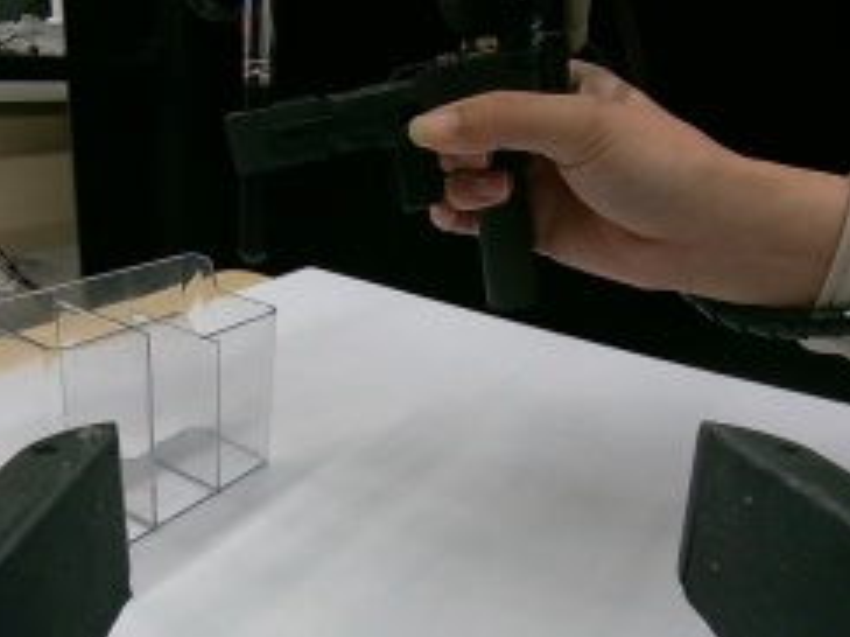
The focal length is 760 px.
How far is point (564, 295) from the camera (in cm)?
105.2
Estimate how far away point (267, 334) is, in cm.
36.7
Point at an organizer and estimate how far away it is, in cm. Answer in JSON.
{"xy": [131, 348], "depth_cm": 29.5}
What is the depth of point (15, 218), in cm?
173.0
